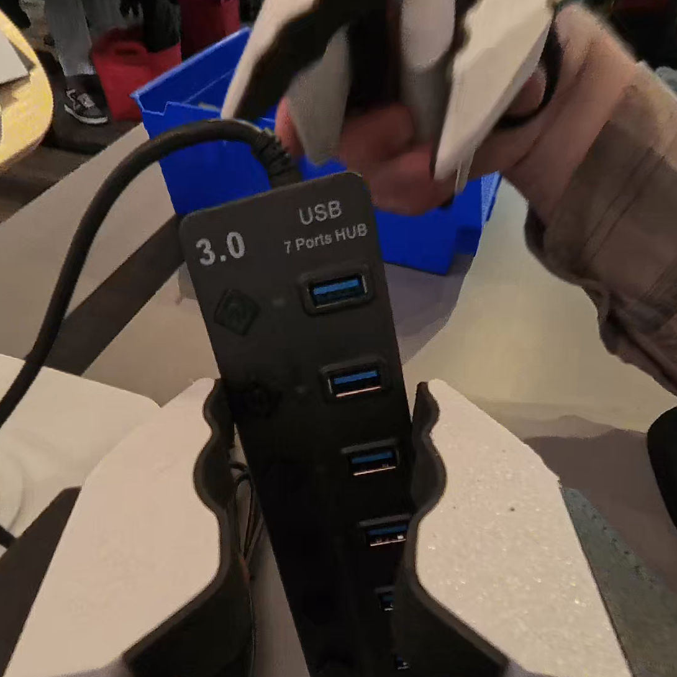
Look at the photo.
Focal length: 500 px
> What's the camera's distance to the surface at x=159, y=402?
It's 12.8 in away.
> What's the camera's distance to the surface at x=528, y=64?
It's 6.4 in away.
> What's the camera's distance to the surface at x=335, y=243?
It's 4.7 in away.
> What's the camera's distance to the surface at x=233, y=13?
It's 128.7 in away.
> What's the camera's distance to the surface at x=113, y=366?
It's 13.7 in away.
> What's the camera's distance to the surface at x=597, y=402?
It's 13.7 in away.
